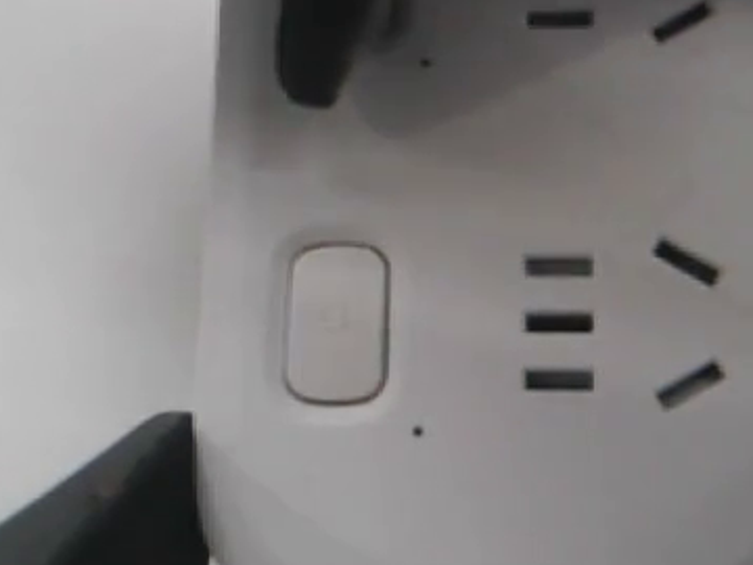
<question>If the end switch got shoved toward the power strip, would it move to the right from the camera's view?</question>
<answer>yes</answer>
<question>If the image were displayed upside down on a monitor, which of the power strip or the end switch would a viewer see further up the screen?</question>
<answer>the power strip</answer>
<question>Which side of the image centre has room free of the power strip, left or right?</question>
<answer>left</answer>
